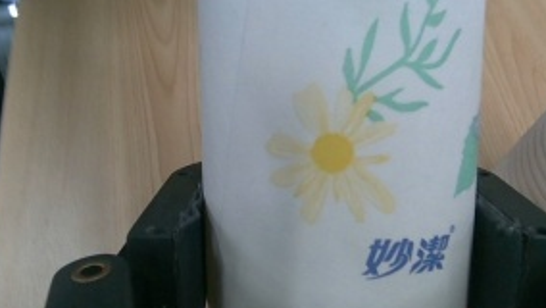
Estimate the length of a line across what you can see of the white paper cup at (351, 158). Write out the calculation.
Physical size ≈ 4.8 cm
Edge pixels: (204, 158), (475, 158)
Size in pixels = 475 - 204 = 271 px
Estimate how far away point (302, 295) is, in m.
0.071
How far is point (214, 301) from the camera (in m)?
0.082
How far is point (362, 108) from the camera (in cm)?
6.5
